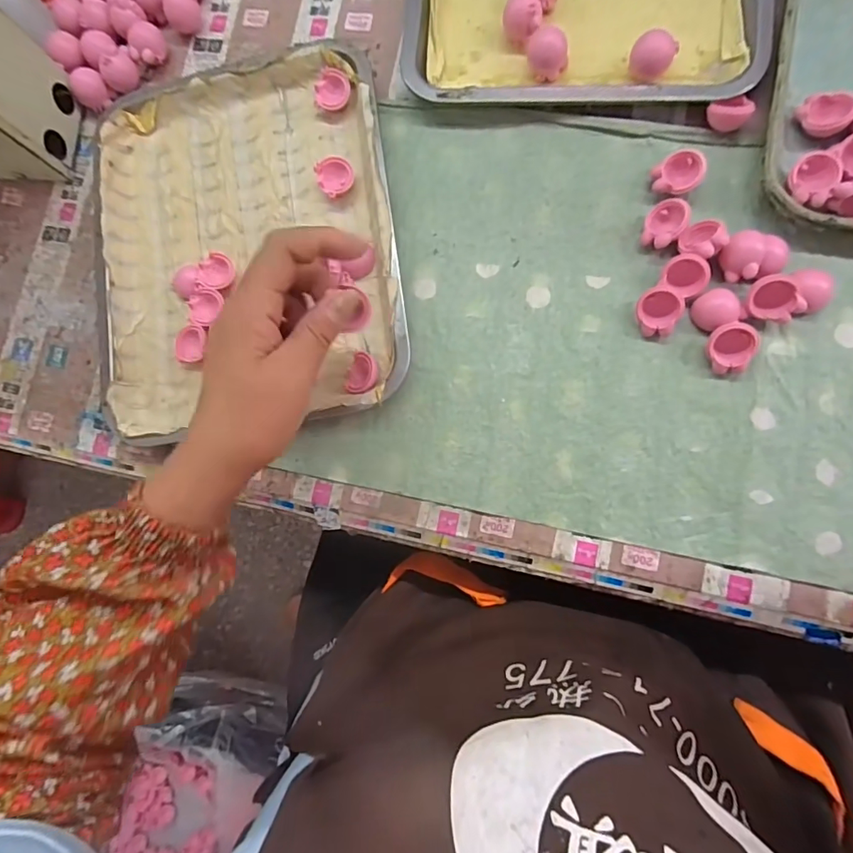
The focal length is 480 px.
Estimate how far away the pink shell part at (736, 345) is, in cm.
31.8
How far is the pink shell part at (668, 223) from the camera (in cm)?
33.4
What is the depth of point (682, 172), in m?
0.328
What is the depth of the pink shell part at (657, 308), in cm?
32.8
